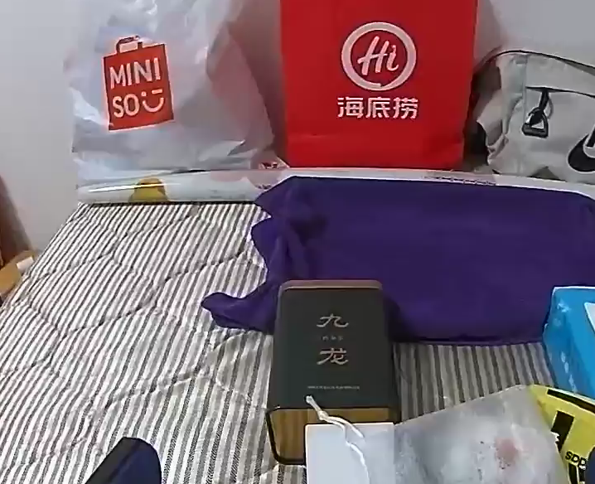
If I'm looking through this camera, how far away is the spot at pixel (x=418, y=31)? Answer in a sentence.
The z-distance from the camera to the spot at pixel (x=418, y=31) is 54 cm.
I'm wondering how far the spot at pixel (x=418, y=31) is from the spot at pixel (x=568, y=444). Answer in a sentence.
The distance separating the spot at pixel (x=568, y=444) and the spot at pixel (x=418, y=31) is roughly 47 cm.
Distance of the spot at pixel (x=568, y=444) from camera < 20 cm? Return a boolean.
False
